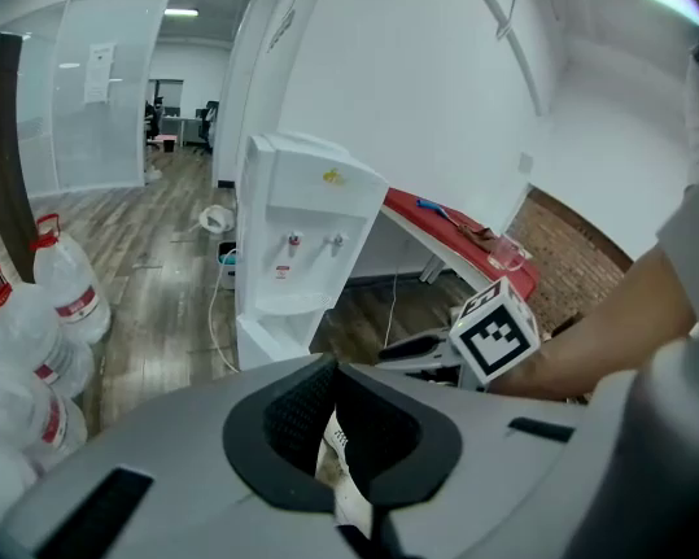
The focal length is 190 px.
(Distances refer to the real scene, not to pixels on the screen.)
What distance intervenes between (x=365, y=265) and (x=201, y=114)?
484.9cm

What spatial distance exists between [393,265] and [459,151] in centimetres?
92.6

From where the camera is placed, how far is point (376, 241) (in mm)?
1237

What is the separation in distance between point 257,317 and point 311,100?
0.754 m

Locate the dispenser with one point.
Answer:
(301, 243)

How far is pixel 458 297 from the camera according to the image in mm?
1967

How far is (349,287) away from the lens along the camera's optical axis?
4.616 feet

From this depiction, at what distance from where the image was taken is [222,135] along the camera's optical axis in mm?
1613

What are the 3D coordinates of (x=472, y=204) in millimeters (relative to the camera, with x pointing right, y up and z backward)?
(1069, 638, -1494)

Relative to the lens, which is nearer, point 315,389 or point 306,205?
point 315,389

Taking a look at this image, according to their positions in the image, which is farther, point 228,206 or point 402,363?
point 228,206

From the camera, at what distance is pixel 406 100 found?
680 millimetres

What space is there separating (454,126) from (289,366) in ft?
4.509

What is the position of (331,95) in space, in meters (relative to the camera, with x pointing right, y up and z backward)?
(-0.055, 0.674, -0.553)

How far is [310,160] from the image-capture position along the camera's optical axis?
0.297 meters

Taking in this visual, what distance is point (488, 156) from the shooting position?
119.6cm

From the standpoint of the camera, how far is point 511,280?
1.638 ft

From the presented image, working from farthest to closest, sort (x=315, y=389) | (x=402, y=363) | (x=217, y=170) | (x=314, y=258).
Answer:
(x=217, y=170)
(x=314, y=258)
(x=402, y=363)
(x=315, y=389)
